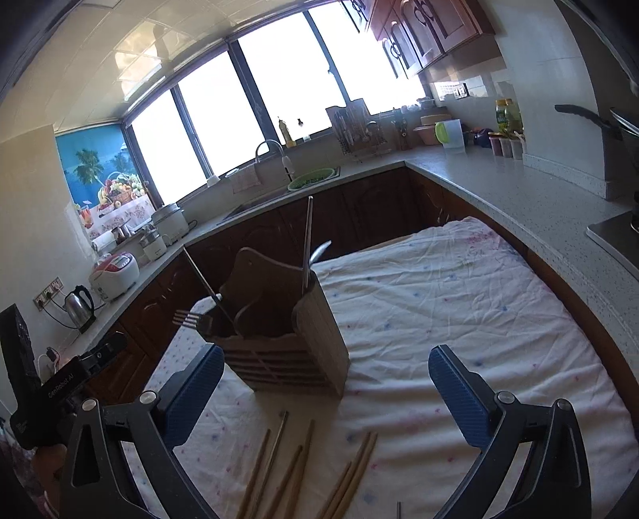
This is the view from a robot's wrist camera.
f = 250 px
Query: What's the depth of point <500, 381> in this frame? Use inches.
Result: Around 7.9 in
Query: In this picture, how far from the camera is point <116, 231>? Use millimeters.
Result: Around 1393 mm
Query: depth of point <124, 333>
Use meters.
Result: Around 0.875 m
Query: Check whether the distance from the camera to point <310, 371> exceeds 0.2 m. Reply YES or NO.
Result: YES
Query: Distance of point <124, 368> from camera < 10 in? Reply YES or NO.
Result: NO
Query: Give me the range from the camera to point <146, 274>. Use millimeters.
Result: Around 1188 mm
